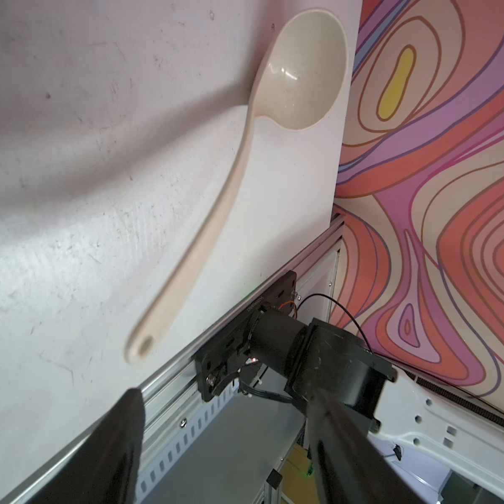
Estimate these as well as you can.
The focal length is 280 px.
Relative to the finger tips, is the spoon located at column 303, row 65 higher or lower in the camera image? higher
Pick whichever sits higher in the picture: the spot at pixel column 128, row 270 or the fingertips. the spot at pixel column 128, row 270
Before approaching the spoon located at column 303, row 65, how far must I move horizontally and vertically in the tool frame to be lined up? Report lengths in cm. right 7.5 centimeters / up 11.3 centimeters
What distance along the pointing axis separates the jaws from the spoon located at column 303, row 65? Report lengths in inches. 10.4 inches
